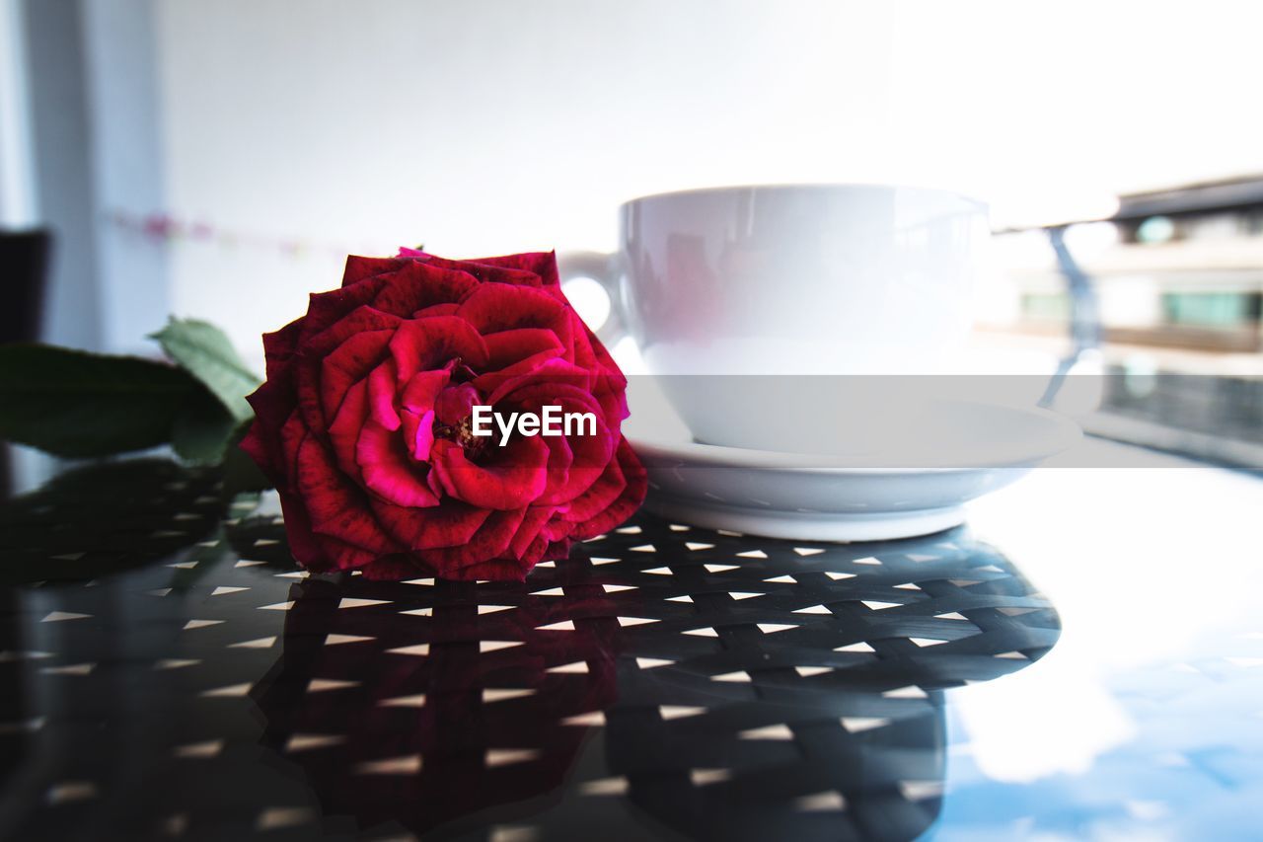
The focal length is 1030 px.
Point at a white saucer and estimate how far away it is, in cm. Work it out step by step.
Pixel: (852, 478)
Edges: (647, 500), (1078, 436)
Apparent span = sqrt((1078 - 647)^2 + (500 - 436)^2) = 436 px
Actual span ≈ 11.8 cm
Distance from the camera = focal length * actual span / apparent span = 1030 * 11.8 / 436 = 27.9 cm
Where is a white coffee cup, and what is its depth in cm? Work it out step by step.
Pixel: (784, 291)
Edges: (564, 279), (978, 265)
Apparent span = sqrt((978 - 564)^2 + (279 - 265)^2) = 414 px
Actual span ≈ 12.5 cm
Distance from the camera = focal length * actual span / apparent span = 1030 * 12.5 / 414 = 31.1 cm
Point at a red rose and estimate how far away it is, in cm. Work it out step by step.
Pixel: (415, 421)
Edges: (253, 406), (624, 440)
Apparent span = sqrt((624 - 253)^2 + (440 - 406)^2) = 373 px
Actual span ≈ 8.6 cm
Distance from the camera = focal length * actual span / apparent span = 1030 * 8.6 / 373 = 23.7 cm
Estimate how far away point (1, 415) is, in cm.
32.9
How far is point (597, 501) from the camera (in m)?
0.255
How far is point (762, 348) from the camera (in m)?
0.318
